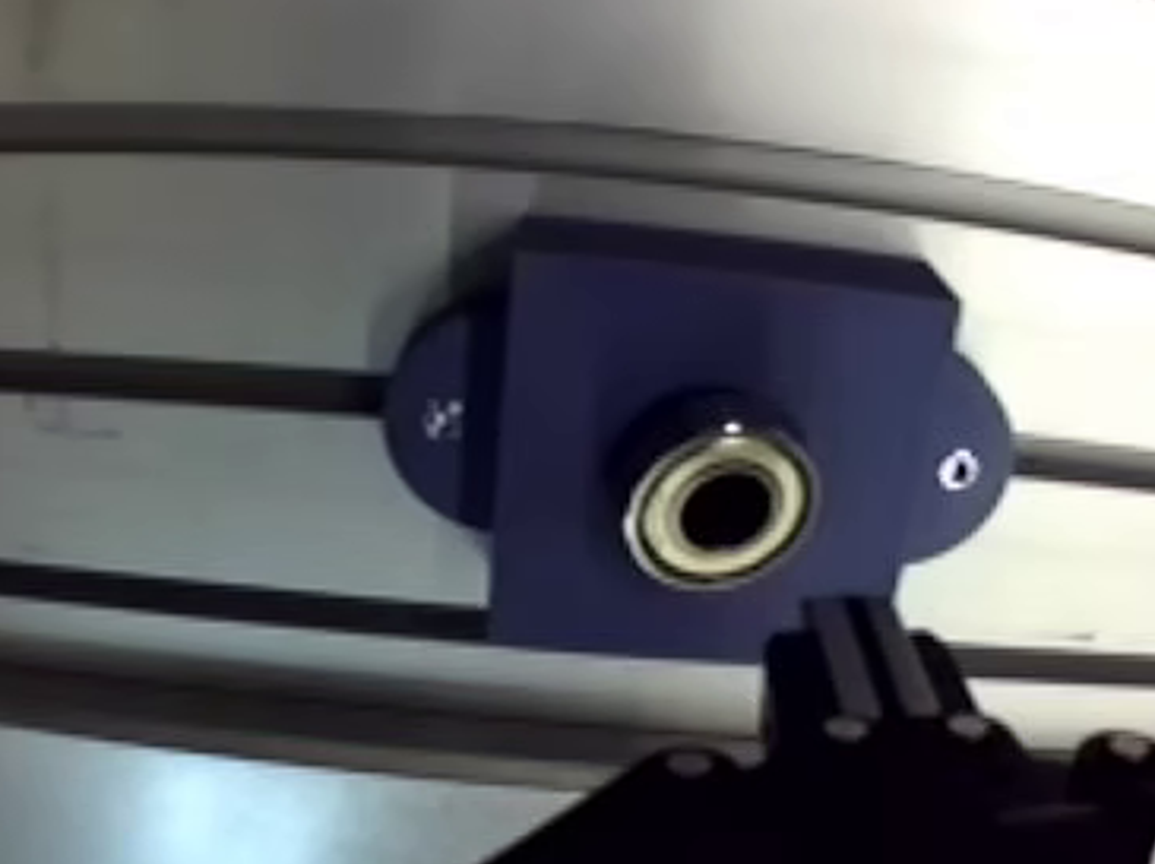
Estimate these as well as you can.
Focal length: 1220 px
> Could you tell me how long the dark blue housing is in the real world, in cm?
11.9cm
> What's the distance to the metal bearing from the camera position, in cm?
20.7cm
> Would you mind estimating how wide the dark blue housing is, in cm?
7.8cm
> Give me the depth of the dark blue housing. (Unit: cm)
19.7cm
